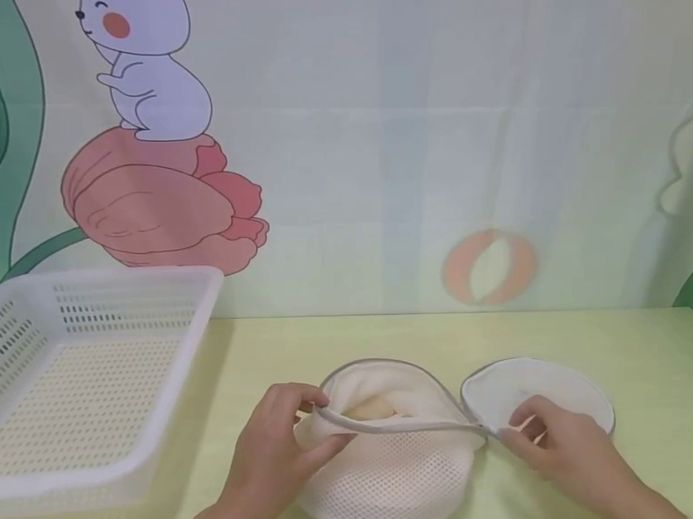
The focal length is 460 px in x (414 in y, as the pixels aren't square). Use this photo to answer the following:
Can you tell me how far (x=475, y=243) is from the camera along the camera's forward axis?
645 mm

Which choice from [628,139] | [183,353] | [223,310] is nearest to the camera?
[183,353]

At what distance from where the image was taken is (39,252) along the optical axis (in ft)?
2.21

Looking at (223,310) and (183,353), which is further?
(223,310)

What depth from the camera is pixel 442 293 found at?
68.9 centimetres

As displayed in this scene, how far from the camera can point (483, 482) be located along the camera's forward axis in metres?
0.44

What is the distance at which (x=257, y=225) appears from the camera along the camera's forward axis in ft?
2.08

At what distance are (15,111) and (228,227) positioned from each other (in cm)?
25.0

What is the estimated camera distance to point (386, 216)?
0.62 m

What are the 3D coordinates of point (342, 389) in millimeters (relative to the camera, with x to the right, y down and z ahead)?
(-4, 141, 454)

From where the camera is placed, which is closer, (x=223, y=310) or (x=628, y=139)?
(x=628, y=139)

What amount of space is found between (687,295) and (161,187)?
795mm

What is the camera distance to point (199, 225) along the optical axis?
0.64 meters

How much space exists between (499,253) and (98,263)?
547mm

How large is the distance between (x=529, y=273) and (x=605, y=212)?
145mm

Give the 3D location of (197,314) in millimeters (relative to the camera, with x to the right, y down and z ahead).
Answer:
(-164, 69, 548)

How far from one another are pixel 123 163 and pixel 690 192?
0.72 meters

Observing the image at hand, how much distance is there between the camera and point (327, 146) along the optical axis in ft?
1.87

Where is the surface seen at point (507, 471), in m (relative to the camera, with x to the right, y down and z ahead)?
(0.163, 0.241, 0.448)

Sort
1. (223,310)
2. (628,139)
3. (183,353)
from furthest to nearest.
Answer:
(223,310) → (628,139) → (183,353)

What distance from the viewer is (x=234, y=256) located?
660 millimetres

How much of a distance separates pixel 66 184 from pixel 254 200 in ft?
0.70
